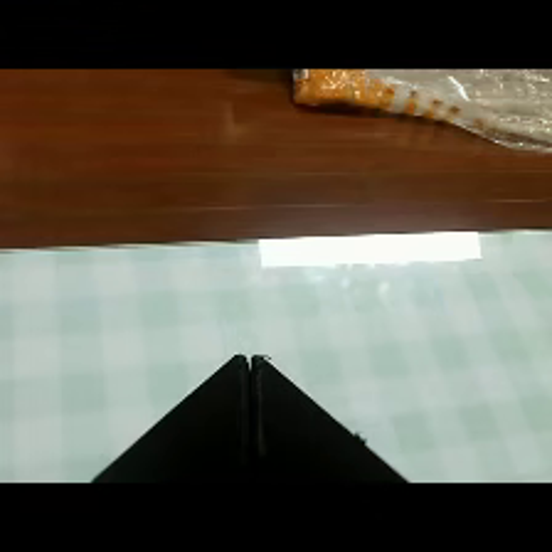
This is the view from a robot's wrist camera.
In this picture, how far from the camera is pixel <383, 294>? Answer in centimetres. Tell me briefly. The distance from the camera to pixel <383, 294> is 65.9 centimetres.
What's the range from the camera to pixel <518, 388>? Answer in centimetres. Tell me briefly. In camera coordinates, pixel <518, 388> has a depth of 63.5 centimetres.
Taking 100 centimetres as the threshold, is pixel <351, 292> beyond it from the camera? nope
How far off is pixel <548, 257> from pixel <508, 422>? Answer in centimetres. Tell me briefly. A straight line from pixel <508, 422> to pixel <548, 257> would be 25.3 centimetres long.
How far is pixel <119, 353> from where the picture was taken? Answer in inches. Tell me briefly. The camera sees pixel <119, 353> at a depth of 21.6 inches.
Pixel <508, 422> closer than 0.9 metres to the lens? yep
